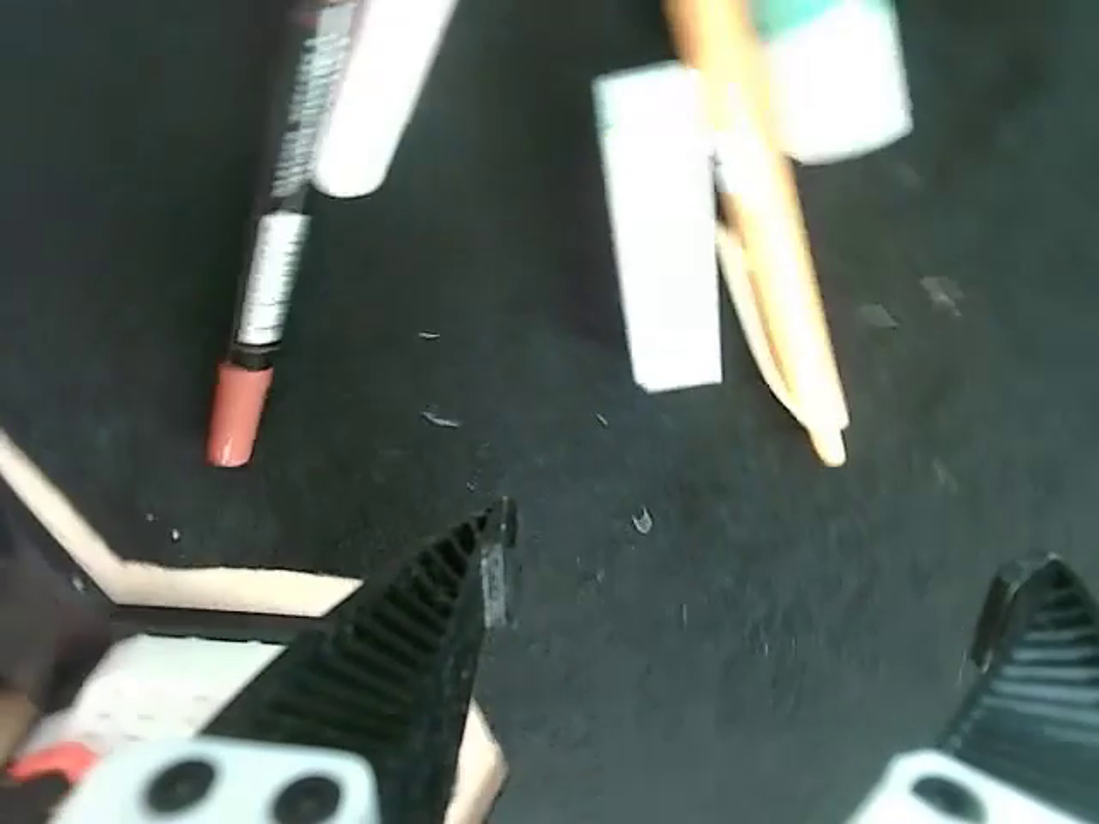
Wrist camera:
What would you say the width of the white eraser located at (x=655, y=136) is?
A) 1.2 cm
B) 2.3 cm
B

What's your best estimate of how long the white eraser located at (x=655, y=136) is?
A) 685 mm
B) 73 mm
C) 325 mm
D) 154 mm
B

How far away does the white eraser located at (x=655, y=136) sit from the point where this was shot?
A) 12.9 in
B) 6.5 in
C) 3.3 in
B

